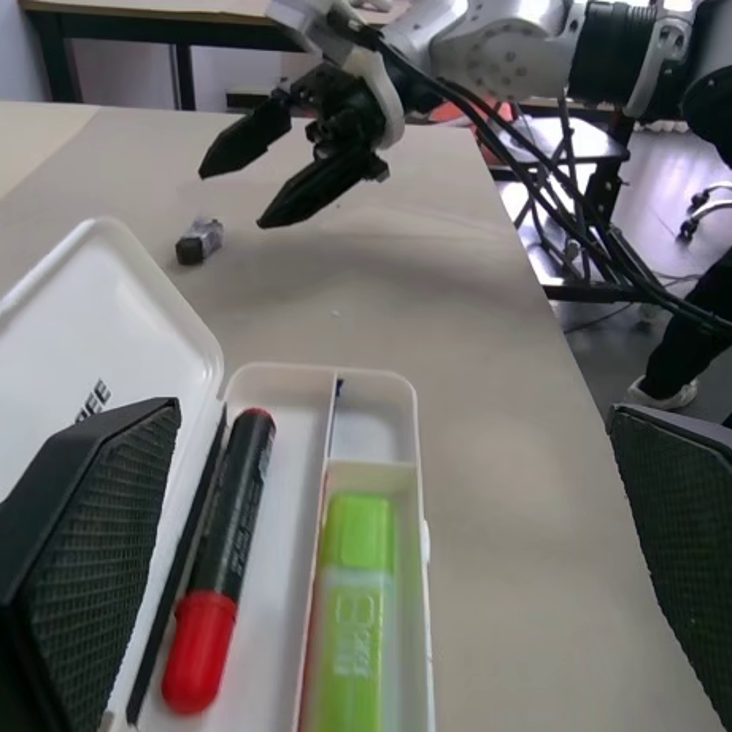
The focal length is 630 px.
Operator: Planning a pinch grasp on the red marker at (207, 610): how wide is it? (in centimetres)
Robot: 1.5
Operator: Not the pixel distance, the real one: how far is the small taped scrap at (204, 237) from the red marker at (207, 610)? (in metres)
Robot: 0.252
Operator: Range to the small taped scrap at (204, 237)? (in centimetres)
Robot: 37.6
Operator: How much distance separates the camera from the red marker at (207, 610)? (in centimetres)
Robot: 18.2
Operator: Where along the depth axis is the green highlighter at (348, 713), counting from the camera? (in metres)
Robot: 0.161
